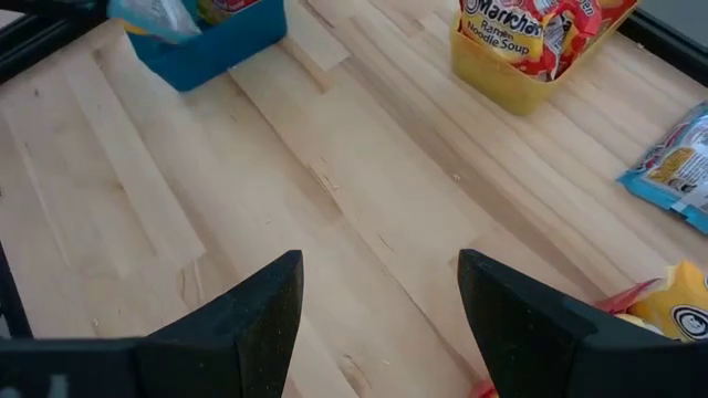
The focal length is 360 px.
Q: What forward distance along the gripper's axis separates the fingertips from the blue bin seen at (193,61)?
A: Approximately 36.2 cm.
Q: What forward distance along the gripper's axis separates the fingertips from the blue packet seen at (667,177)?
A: Approximately 21.8 cm.
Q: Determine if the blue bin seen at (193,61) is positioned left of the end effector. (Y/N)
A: Y.
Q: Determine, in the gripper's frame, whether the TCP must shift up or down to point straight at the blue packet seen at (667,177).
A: Down.
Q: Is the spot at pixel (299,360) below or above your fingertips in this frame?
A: Below.
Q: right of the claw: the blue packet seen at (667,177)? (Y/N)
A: Y.
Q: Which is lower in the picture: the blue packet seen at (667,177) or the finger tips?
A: The finger tips.
